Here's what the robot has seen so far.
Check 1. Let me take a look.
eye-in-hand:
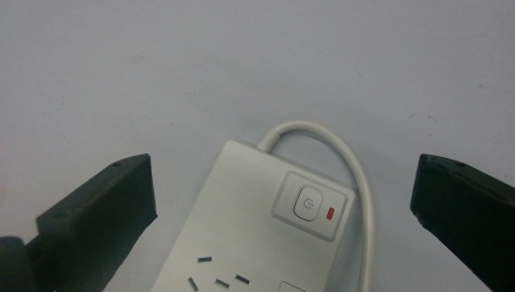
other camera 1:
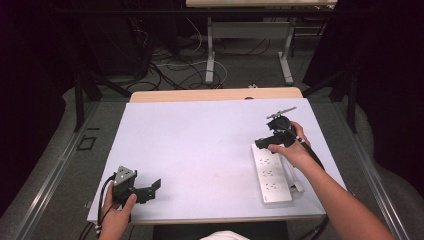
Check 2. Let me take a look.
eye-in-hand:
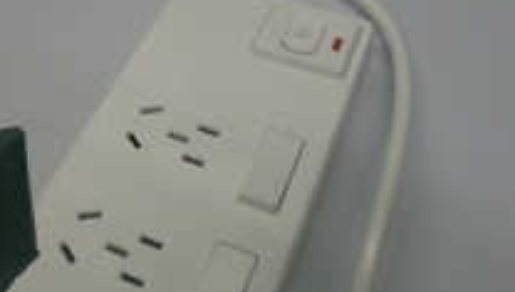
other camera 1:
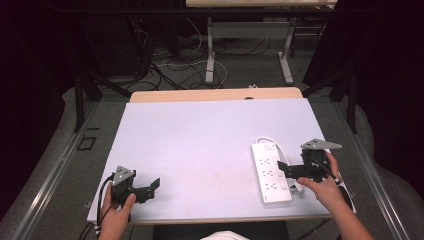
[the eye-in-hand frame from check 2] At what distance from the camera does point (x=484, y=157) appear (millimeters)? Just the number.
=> 212
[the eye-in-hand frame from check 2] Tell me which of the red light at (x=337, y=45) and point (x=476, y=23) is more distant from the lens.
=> point (x=476, y=23)
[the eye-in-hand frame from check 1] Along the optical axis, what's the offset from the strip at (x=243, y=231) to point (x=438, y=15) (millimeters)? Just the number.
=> 74
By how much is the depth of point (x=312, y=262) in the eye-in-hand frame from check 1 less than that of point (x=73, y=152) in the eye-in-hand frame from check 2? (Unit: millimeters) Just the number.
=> 46
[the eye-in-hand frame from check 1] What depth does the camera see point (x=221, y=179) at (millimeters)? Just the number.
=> 159
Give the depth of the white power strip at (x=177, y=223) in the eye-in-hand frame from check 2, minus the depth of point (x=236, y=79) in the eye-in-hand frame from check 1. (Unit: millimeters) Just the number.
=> -33
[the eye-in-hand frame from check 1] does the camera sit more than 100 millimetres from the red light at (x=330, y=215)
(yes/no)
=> yes
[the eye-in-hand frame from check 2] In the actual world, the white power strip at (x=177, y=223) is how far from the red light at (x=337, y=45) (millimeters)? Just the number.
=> 91
